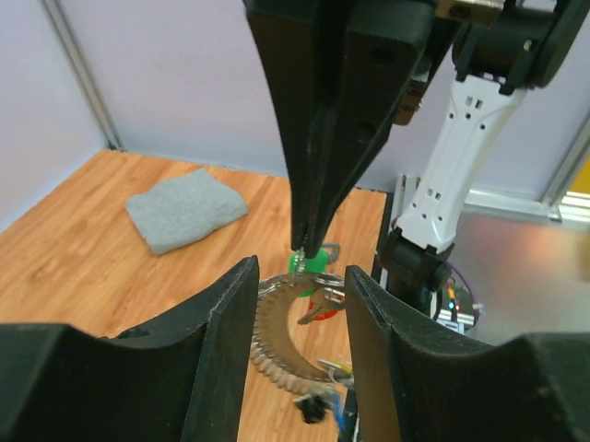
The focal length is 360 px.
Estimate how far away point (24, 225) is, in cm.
70.6
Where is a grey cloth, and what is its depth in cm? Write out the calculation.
Location: (185, 207)
Edges: (138, 231), (228, 187)
Span in pixels = sqrt((228 - 138)^2 + (231 - 187)^2) = 100 px
True span: about 18.9 cm
Distance = focal length * true span / span in pixels = 360 * 18.9 / 100 = 68.0 cm
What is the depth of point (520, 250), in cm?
62.8
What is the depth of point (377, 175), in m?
0.802
